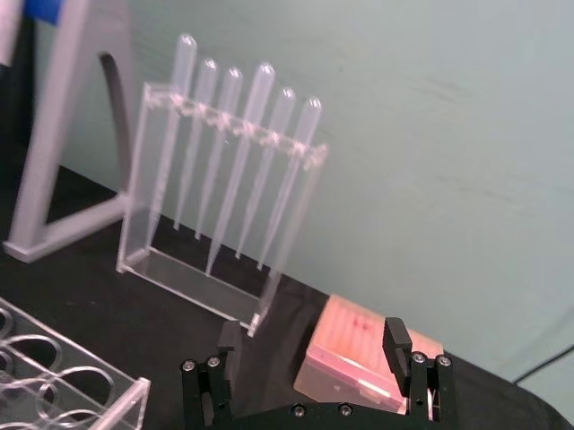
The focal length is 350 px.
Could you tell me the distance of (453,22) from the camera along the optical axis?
1.518 ft

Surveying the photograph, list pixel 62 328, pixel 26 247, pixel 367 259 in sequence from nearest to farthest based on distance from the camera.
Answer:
pixel 62 328, pixel 26 247, pixel 367 259

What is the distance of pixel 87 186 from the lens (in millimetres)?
498

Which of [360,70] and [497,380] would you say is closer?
[497,380]

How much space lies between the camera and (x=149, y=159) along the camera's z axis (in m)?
0.317

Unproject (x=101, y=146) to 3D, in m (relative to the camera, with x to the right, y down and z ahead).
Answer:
(-0.448, -0.168, 0.851)

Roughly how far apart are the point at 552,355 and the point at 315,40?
0.651 metres

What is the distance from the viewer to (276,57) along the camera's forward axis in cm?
58.1

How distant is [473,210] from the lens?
1.752 feet

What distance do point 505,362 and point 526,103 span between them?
448 millimetres

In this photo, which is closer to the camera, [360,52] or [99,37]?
[99,37]

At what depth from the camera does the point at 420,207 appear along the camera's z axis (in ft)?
1.825

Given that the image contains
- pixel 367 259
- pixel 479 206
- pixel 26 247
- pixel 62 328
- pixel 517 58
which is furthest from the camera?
pixel 367 259

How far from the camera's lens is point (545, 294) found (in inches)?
21.88

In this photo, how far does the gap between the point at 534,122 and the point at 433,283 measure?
0.940 feet

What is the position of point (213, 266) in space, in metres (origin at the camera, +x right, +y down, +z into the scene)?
(-0.085, 0.059, 0.411)

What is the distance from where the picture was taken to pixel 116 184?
0.873m

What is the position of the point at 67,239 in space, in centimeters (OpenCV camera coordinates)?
(-23.4, 2.6, 37.4)

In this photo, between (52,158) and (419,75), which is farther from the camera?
(419,75)

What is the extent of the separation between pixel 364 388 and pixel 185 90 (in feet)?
0.883

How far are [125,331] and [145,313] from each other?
0.026 m

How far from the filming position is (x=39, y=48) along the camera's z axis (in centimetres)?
80.7

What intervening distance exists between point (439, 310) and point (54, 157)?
60.4 cm
